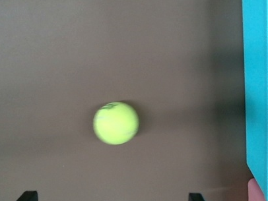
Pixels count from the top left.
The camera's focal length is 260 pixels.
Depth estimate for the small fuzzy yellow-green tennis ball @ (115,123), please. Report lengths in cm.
38.7 centimeters from the camera.
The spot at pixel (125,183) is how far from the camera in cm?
Roughly 46.6 centimeters.
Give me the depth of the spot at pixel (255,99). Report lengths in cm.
36.7 centimeters or so.
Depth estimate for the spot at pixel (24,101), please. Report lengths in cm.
42.6 centimeters, roughly.
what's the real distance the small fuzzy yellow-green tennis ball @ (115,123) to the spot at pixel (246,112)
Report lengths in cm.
Looks like 21.6 centimeters.
